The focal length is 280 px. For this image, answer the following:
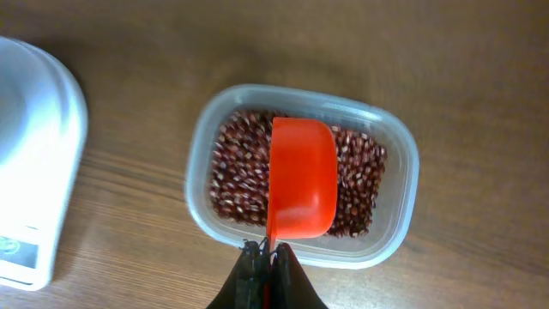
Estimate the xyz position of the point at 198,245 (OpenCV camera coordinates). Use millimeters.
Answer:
(-71, 88, 269)

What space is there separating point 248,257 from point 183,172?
21.1 centimetres

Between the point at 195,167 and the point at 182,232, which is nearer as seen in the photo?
the point at 195,167

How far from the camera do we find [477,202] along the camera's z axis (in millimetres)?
265

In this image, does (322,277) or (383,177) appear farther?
(322,277)

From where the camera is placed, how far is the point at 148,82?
0.280 meters

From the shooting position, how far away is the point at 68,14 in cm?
28.6

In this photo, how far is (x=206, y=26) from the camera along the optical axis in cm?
28.2

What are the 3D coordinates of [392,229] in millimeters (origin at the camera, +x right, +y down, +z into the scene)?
(84, 53, 194)

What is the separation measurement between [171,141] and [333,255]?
184 mm

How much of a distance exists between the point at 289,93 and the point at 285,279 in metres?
0.154

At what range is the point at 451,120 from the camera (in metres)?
0.271

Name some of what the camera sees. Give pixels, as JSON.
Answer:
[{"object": "orange-red scoop", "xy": [303, 176]}]

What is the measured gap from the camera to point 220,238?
19.6 centimetres

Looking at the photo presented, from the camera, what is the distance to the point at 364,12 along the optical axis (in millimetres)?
279

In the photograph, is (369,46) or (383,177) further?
(369,46)

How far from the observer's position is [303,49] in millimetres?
278

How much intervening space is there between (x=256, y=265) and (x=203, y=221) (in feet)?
0.430
